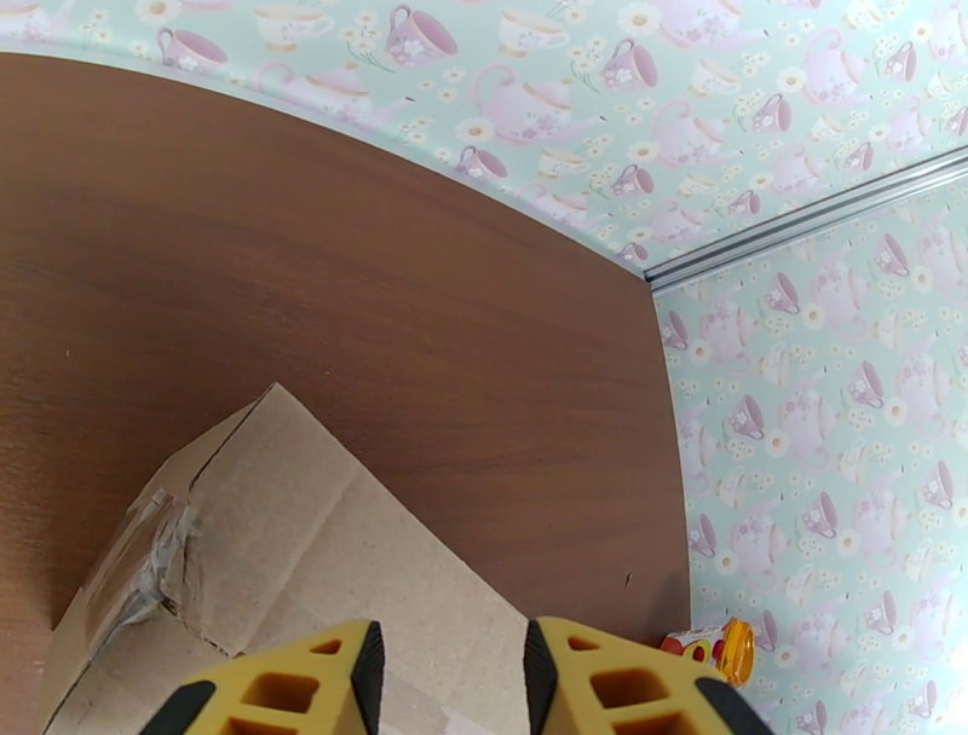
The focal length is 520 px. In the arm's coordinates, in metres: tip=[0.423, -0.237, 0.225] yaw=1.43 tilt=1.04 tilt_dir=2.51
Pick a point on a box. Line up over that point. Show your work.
Box: at (264, 539)
Spot straight below the gripper: (350, 613)
Error right in the picture ~ -0.026 m
Error up in the picture ~ 0.019 m
Picture right, in the arm's axes = (cos(yaw), sin(yaw)) = (cos(1.43), sin(1.43)) = (0.140, 0.990)
Picture up, in the arm's axes = (-sin(yaw), cos(yaw)) = (-0.990, 0.140)
Move = error right * picture right + error up * picture up = -0.026 * (0.140, 0.990) + 0.019 * (-0.990, 0.140) = (-0.022, -0.023) m
Target = tip + move = (0.423, -0.237) + (-0.022, -0.023) = (0.401, -0.260) m
Distance to move = sqrt((-0.022)**2 + (-0.023)**2) = 0.032 m
Lined up already (within 0.02 m)? 0.032 >= 0.02, so no
